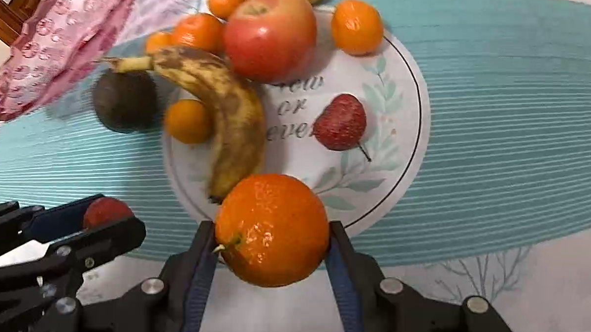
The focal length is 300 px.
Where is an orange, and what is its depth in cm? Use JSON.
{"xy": [270, 225], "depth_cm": 9.1}
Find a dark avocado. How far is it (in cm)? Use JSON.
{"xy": [125, 99], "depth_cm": 20.3}
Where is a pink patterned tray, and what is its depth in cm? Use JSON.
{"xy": [76, 23], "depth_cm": 35.2}
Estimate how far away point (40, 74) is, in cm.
32.2
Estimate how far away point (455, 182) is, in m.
0.16
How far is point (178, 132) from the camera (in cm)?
20.6
